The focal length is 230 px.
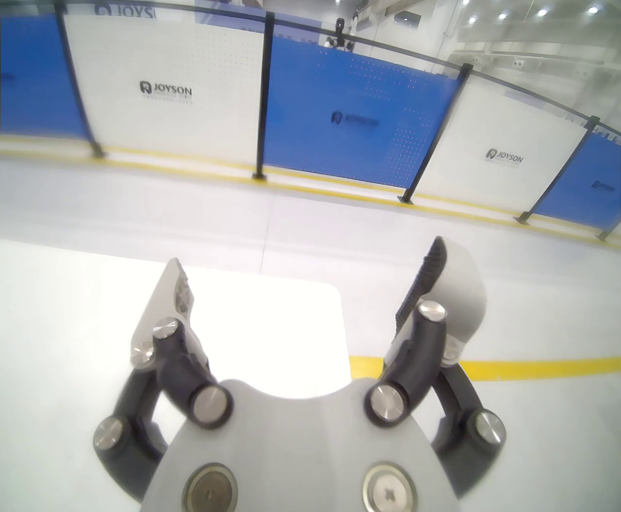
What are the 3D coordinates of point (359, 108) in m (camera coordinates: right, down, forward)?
(0.436, -1.102, 1.804)

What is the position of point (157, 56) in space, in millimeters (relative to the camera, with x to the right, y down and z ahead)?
(-1048, -1378, 1579)

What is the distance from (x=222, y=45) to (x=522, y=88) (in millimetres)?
2337

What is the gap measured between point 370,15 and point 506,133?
151.1cm

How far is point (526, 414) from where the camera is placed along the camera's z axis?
98.6 centimetres

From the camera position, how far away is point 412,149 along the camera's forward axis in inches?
79.38

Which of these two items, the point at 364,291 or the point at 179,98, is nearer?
the point at 364,291

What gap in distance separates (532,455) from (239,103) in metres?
2.669

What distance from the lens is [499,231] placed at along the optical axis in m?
2.142

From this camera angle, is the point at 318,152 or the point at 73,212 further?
the point at 318,152

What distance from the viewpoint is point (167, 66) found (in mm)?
1621

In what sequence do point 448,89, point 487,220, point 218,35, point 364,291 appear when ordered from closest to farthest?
1. point 364,291
2. point 218,35
3. point 448,89
4. point 487,220

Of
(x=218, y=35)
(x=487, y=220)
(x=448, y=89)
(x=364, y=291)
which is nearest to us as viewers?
(x=364, y=291)

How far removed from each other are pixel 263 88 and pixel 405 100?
3.633ft

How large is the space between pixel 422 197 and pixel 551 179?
1364 mm

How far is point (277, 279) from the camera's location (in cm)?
48.3

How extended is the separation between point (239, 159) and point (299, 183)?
22.46 inches

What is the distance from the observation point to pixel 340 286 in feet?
4.398

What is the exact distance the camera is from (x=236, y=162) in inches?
82.48

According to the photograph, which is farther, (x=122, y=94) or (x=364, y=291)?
(x=122, y=94)

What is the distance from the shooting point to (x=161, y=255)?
4.279 ft

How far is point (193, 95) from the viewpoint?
5.724 ft

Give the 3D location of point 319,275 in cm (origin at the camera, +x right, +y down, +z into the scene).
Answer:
(9.1, 16.2, 137.4)
